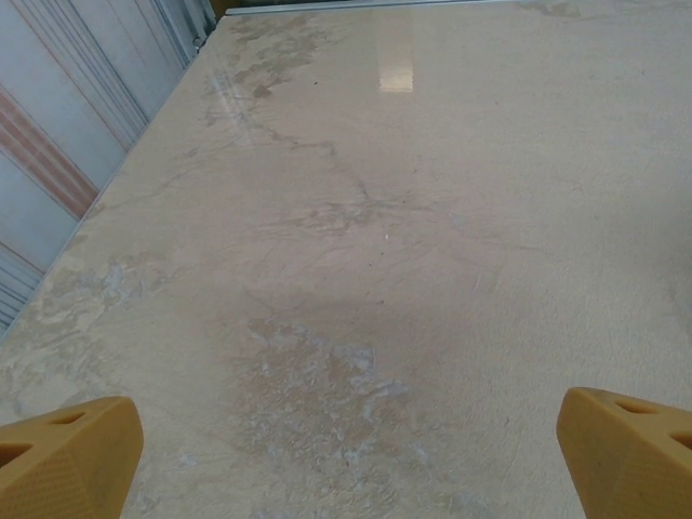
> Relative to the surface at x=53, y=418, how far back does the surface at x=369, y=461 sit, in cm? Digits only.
10.5
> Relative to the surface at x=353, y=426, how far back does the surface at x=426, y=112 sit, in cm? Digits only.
11.5
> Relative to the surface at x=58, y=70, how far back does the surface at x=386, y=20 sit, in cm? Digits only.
5.5
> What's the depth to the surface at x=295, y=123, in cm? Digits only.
32.7
